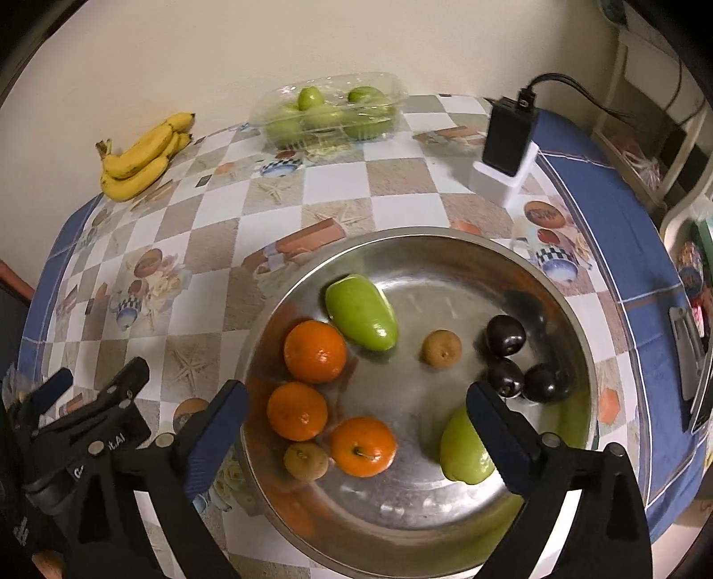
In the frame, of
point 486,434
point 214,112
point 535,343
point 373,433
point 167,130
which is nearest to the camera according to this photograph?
point 486,434

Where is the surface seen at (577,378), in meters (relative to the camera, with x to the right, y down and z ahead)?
(0.150, 0.048, 0.134)

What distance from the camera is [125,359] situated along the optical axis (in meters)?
0.21

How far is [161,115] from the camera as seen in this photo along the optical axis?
30.9cm

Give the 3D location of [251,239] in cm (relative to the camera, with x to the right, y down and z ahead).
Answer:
(-9.8, -6.3, 24.0)

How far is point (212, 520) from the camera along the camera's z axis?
14.0 centimetres

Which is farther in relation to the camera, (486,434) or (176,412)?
(176,412)

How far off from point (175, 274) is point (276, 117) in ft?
0.72

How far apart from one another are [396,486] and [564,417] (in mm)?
123

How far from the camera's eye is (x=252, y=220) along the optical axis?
250 mm

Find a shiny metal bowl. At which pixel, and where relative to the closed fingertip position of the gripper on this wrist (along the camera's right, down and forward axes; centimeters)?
[520,286], offset (11.7, -5.1, 4.0)

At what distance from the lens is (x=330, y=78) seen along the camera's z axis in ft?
0.96

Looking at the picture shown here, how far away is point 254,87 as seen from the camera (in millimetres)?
317

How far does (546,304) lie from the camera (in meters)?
0.16

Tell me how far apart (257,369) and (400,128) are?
0.32m

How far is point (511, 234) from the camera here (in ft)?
0.70

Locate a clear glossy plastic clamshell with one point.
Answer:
(392,91)

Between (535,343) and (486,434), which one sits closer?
(486,434)

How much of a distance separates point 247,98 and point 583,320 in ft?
1.78
